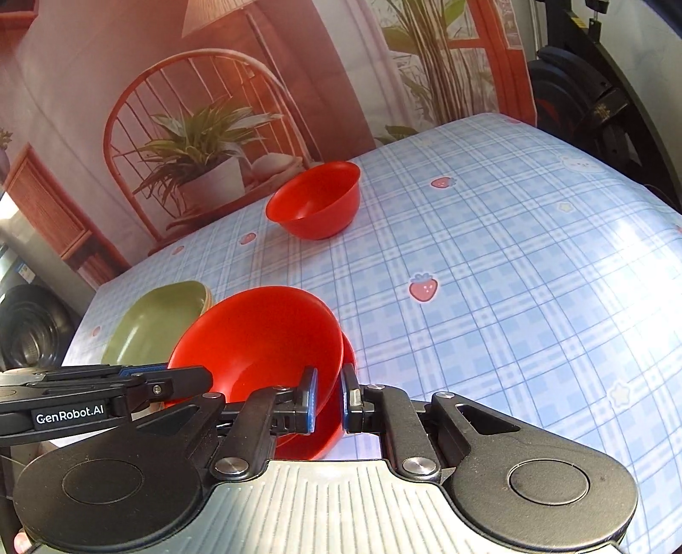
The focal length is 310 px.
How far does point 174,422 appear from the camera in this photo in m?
0.076

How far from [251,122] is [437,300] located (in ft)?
1.628

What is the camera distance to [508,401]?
174 millimetres

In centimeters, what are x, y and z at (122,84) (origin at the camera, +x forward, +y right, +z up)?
(41.2, -38.9, 40.6)

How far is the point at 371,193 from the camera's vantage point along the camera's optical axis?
389 millimetres

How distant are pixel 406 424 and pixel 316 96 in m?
0.599

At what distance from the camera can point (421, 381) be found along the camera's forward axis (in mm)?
211

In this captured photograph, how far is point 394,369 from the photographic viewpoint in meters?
0.227

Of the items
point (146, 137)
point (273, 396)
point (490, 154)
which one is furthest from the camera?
point (146, 137)

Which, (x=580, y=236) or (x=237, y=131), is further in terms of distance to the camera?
(x=237, y=131)

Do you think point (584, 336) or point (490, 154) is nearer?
point (584, 336)

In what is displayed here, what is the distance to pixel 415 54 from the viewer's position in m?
0.448

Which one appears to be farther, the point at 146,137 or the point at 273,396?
the point at 146,137

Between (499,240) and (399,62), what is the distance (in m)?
0.436

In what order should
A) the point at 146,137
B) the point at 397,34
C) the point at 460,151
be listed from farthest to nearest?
the point at 146,137, the point at 397,34, the point at 460,151

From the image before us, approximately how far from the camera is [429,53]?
17.48 inches

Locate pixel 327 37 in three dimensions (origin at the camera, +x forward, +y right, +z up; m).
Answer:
(0.423, 0.003, 0.457)

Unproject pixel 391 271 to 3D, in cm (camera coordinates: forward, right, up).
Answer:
(29.0, 6.0, 2.3)

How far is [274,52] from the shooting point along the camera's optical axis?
1.424 feet

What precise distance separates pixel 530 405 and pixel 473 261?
136mm

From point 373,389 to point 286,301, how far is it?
3.82 inches

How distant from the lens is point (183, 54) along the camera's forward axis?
1.322 feet

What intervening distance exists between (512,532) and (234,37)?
64.0cm
